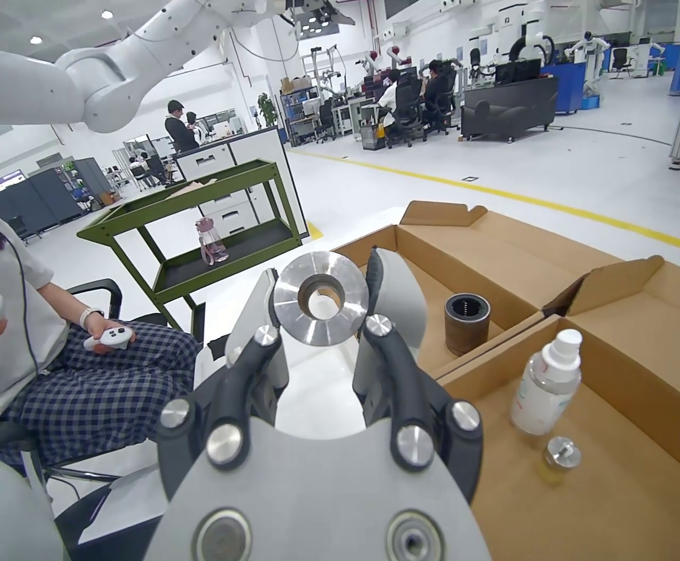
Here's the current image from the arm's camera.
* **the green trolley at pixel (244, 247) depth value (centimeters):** 128.6
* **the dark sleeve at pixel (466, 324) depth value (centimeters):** 29.5
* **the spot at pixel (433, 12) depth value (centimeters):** 462.8
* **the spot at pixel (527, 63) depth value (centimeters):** 271.7
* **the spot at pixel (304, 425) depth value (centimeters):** 32.6
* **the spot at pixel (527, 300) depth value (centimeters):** 29.7
